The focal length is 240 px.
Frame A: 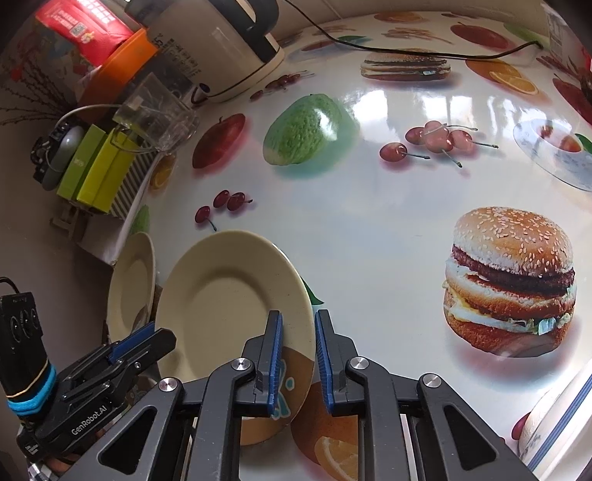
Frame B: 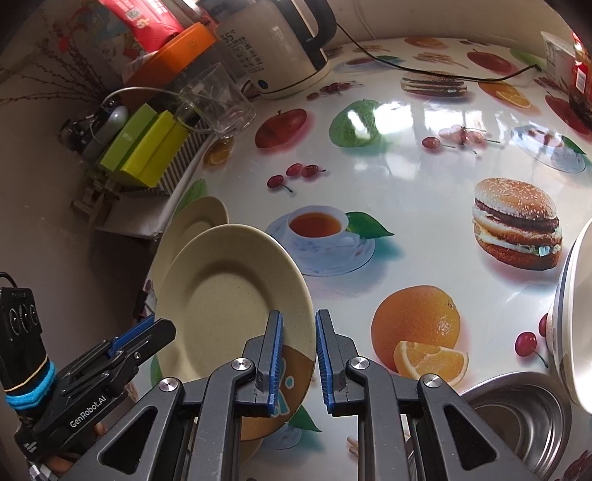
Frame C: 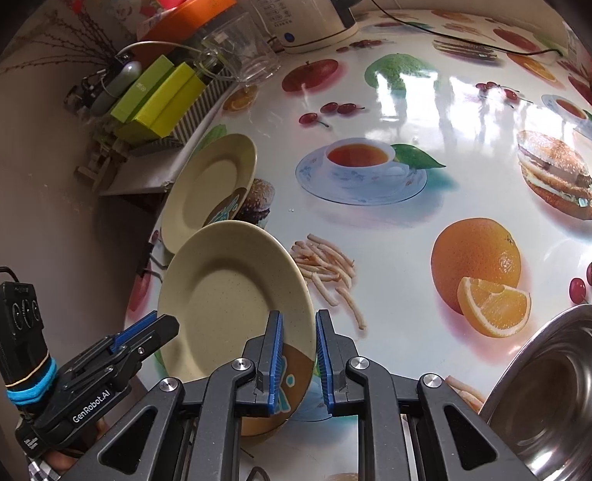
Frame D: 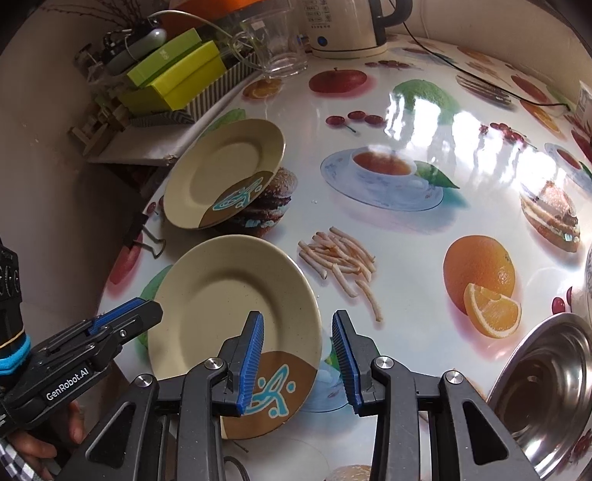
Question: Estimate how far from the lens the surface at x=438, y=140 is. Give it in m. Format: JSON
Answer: {"value_m": 0.19}

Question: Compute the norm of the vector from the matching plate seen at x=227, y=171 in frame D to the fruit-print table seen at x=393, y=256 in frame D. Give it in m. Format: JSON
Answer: {"value_m": 0.18}

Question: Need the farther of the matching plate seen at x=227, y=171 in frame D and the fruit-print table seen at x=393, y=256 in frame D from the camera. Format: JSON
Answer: {"value": "matching plate"}

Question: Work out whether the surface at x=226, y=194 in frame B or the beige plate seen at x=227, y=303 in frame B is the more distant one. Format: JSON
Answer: {"value": "surface at x=226, y=194 in frame B"}

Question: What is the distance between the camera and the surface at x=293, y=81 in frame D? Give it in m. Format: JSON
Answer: {"value_m": 0.30}

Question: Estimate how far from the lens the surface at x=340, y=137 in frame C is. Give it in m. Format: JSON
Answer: {"value_m": 0.20}

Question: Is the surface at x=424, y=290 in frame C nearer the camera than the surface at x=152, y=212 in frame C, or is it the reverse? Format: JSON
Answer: {"value": "surface at x=424, y=290 in frame C"}

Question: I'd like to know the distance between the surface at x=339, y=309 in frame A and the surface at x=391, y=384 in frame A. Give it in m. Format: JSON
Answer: {"value_m": 0.07}

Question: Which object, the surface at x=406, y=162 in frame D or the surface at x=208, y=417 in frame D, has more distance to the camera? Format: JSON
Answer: {"value": "surface at x=406, y=162 in frame D"}

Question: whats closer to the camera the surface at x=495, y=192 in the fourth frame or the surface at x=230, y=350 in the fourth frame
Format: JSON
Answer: {"value": "surface at x=230, y=350 in the fourth frame"}

